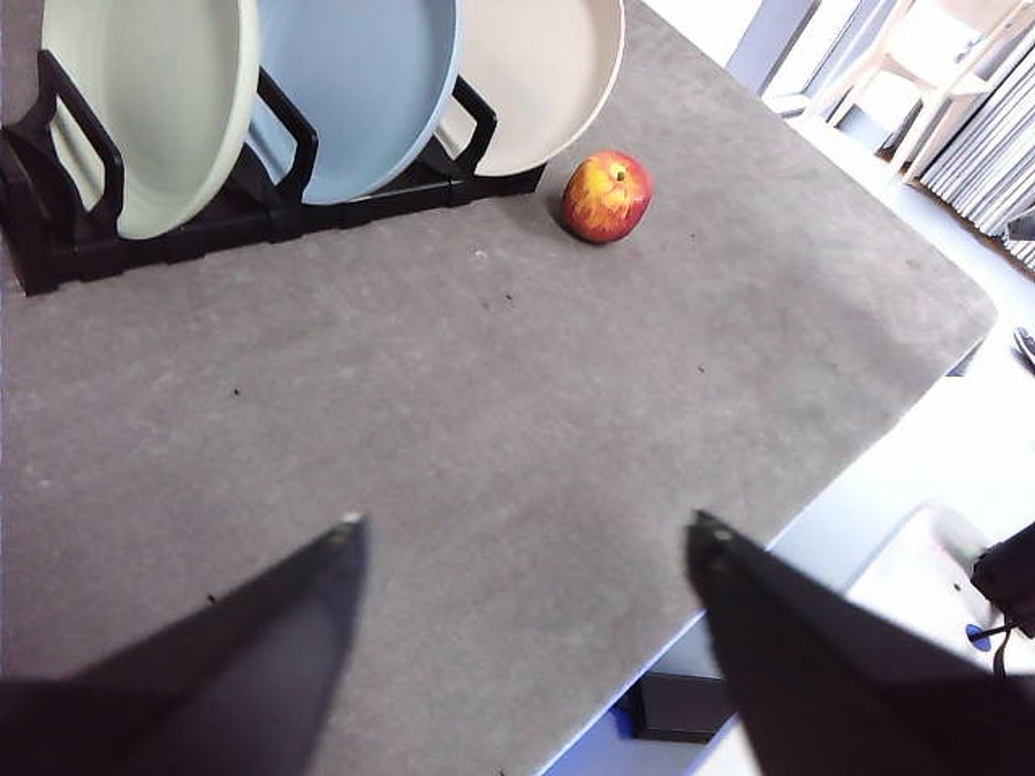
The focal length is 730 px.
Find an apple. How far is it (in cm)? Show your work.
Position in the image: (607, 194)
Endpoints: (582, 240), (629, 155)
Span in the image = √((629 − 582)² + (240 − 155)²) = 97 px
True span ≈ 7.9 cm
Distance = focal length × true span ÷ span in the image = 730 × 7.9 ÷ 97 = 59.5 cm
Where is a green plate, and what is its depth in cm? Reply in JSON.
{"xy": [146, 105], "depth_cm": 43.8}
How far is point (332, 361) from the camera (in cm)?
45.3
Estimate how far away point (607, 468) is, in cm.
47.8
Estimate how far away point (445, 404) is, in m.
0.46
